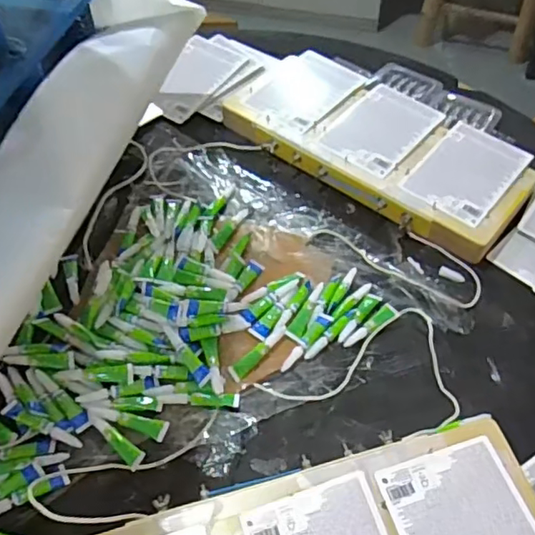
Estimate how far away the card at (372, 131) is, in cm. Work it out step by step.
Opposite edges: (316, 143), (443, 115)
Real span ≈ 18.3 cm
Apparent span = √((443 − 316)² + (143 − 115)²) = 130 px
Focal length ≈ 570 px
Depth = focal length × real span ÷ apparent span = 570 × 18.3 ÷ 130 = 80.2 cm
